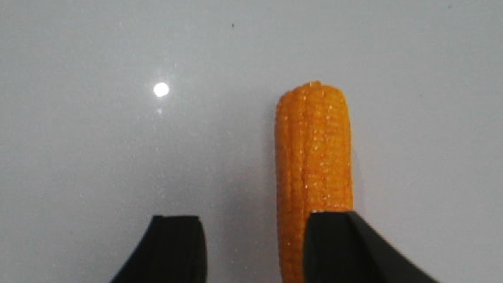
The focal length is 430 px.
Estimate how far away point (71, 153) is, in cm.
28.0
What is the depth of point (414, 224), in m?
0.258
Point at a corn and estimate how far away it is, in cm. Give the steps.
Pixel: (313, 164)
Endpoints: (278, 209), (352, 207)
Size in pixels = sqrt((352 - 278)**2 + (209 - 207)**2) = 74 px
Real size ~ 3.9 cm
Depth = focal length * real size / size in pixels = 430 * 3.9 / 74 = 22.7 cm
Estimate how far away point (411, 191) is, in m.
0.267
